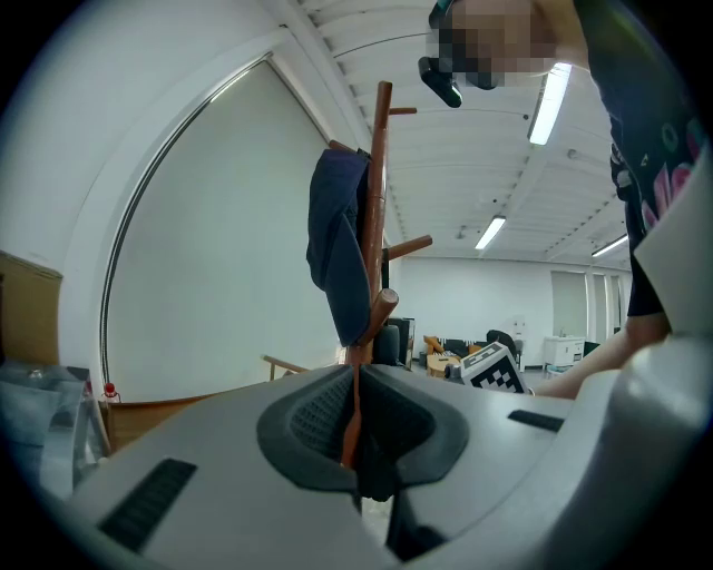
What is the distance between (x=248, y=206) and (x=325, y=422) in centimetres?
100.3

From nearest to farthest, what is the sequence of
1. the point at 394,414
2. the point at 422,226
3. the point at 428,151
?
1. the point at 394,414
2. the point at 428,151
3. the point at 422,226

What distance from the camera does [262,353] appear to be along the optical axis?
879mm

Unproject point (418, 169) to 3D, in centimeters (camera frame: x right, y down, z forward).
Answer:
(80.9, -151.6, 188.7)

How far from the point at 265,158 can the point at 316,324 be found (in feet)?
4.181

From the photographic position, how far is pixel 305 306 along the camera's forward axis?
1266 millimetres

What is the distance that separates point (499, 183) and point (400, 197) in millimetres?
1502

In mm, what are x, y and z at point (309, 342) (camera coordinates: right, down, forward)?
(-389, 471, 1318)

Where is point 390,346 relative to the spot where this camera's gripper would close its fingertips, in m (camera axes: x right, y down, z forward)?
(0.038, 0.031, 0.111)

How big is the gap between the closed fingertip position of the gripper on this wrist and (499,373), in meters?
0.157

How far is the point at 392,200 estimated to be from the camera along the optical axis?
2.585m

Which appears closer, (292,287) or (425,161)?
(292,287)

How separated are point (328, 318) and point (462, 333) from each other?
355.6 cm

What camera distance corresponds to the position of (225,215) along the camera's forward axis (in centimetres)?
64.6

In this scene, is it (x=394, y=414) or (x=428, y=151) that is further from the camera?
(x=428, y=151)

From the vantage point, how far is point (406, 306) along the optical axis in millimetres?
4145

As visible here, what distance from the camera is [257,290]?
0.858 m

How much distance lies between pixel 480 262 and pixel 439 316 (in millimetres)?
1785

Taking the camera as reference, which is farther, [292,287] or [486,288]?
[486,288]

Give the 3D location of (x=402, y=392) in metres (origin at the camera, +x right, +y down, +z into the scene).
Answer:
(0.021, 0.050, 0.069)

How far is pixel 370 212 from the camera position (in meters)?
0.232

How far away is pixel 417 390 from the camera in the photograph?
68mm

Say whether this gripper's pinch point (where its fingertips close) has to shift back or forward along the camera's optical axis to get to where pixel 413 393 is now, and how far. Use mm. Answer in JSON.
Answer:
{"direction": "back", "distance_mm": 44}

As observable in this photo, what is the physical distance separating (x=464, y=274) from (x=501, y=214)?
5.966 ft

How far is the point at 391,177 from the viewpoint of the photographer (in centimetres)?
210.6

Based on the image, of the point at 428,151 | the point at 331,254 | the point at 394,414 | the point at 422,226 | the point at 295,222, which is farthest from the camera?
the point at 422,226

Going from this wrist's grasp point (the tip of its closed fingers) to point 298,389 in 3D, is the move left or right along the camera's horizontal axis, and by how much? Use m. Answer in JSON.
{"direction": "left", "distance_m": 0.036}
